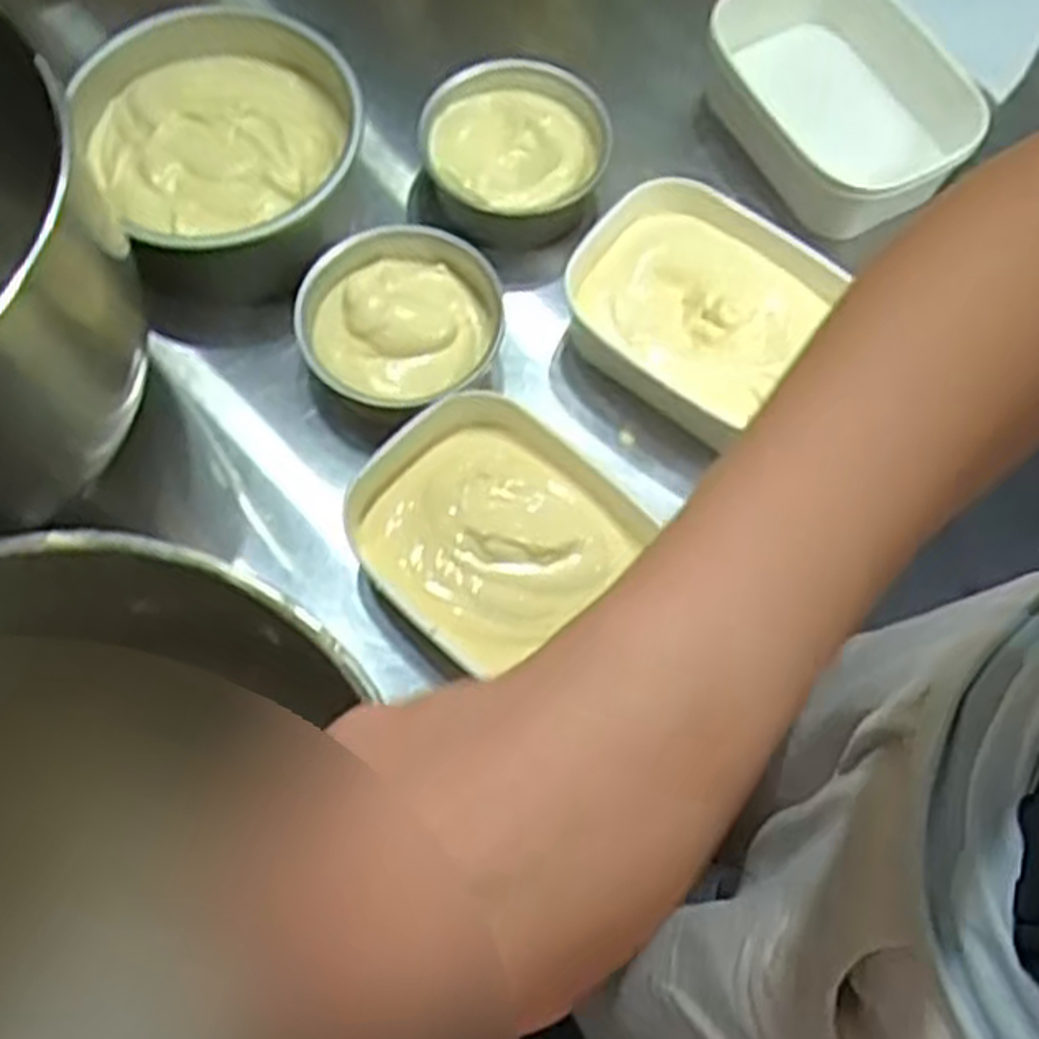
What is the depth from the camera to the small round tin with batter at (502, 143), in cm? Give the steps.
Edge pixels: (418, 149), (611, 149)
Actual span parallel to the image plane: about 11.4 cm
Apparent span = 611 - 418 = 193 px
Focal length: about 1080 px
Distance = focal length * actual span / apparent span = 1080 * 11.4 / 193 = 63.8 cm
